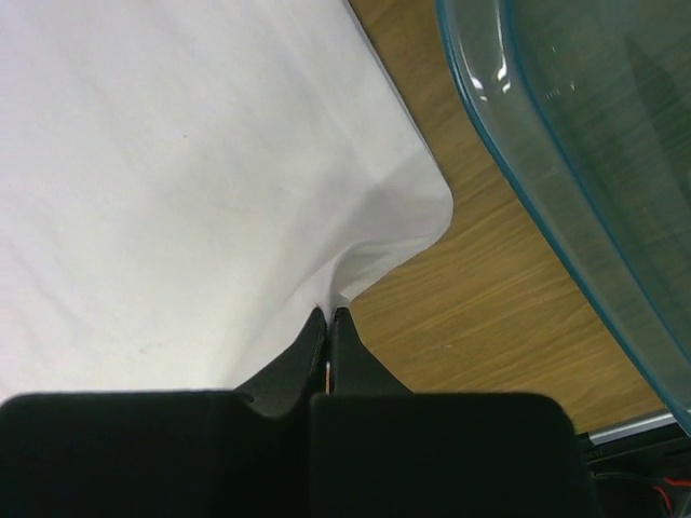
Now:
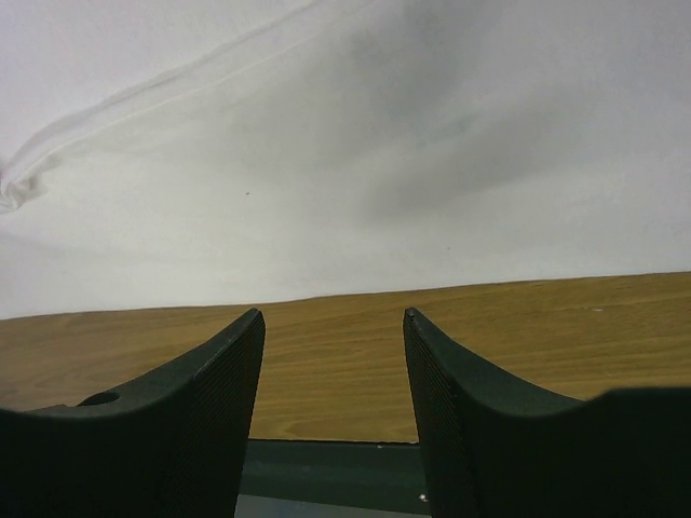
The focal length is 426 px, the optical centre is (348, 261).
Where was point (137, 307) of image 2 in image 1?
hidden
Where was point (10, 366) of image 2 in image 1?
out of view
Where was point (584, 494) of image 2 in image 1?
on the gripper
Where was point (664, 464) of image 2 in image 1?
on the gripper
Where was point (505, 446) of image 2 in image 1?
on the gripper
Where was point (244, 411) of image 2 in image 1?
on the gripper
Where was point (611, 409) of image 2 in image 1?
on the gripper
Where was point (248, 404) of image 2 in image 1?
on the gripper
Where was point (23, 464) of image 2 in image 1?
on the gripper
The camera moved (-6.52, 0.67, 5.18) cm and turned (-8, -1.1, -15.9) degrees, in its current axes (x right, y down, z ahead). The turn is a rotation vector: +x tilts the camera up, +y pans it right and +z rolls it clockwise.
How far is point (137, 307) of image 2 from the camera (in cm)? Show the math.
In image 1: hidden, so can't triangulate
Depth ≈ 30.1 cm
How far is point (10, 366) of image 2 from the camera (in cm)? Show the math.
In image 1: out of view, so can't triangulate
Depth ≈ 47.0 cm
